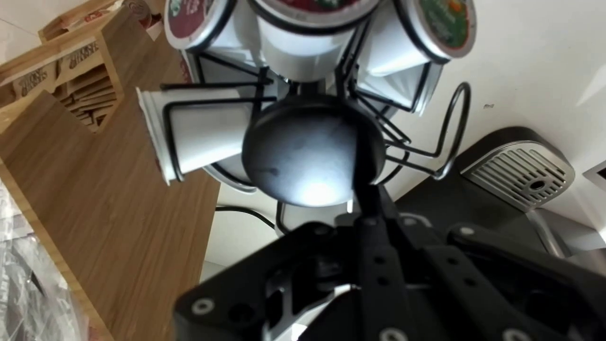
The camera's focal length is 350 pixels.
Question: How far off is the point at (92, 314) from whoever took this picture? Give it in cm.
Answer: Roughly 20.6 cm.

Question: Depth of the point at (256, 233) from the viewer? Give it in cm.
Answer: Its depth is about 79.0 cm.

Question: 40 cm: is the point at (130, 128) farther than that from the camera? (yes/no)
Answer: No.

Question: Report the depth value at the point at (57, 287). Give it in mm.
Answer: The camera is 218 mm from the point at (57, 287).

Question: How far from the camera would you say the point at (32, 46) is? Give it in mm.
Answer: Somewhere near 470 mm.

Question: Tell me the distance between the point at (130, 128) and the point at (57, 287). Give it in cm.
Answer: That's roughly 12.1 cm.

